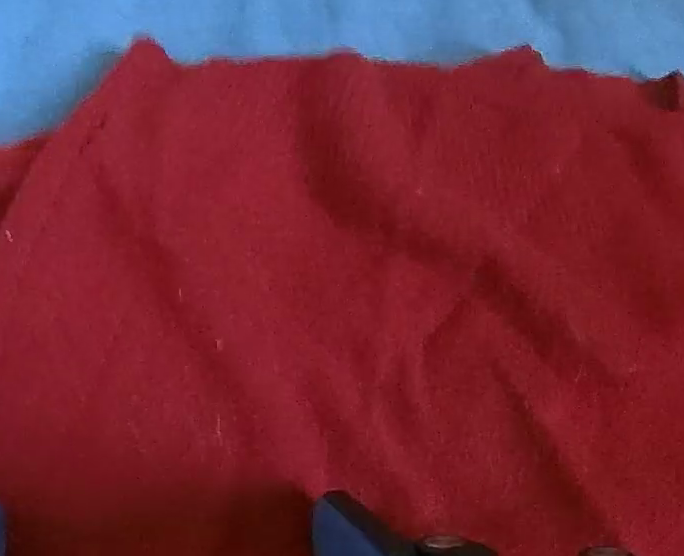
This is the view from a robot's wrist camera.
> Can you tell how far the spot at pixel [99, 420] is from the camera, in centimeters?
16.1 cm
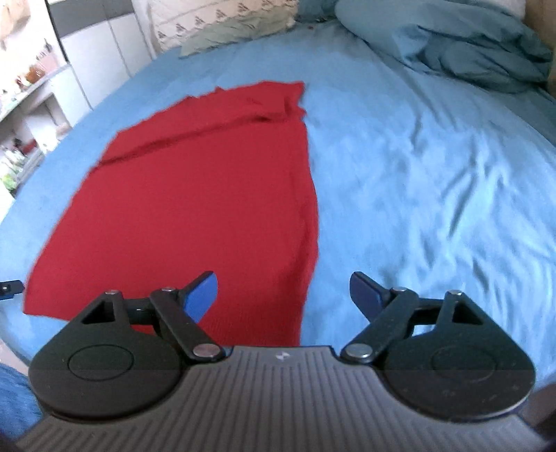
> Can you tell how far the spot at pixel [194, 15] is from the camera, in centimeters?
124.1 cm
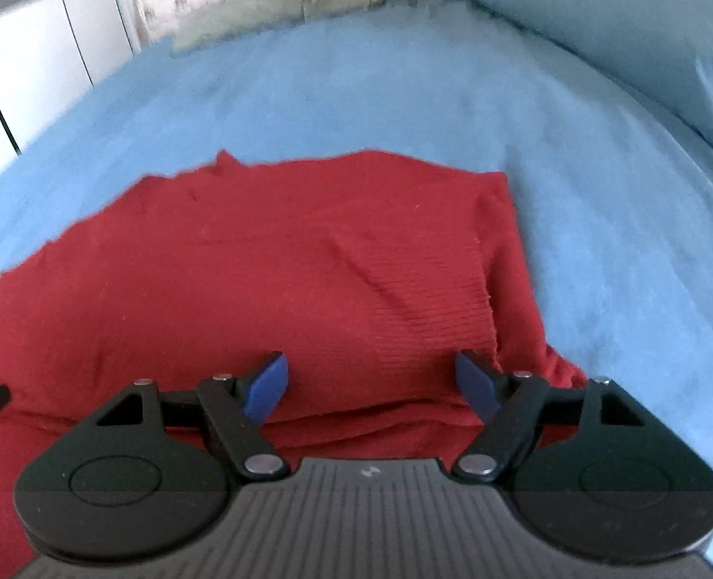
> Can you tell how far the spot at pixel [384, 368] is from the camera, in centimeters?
14.5 cm
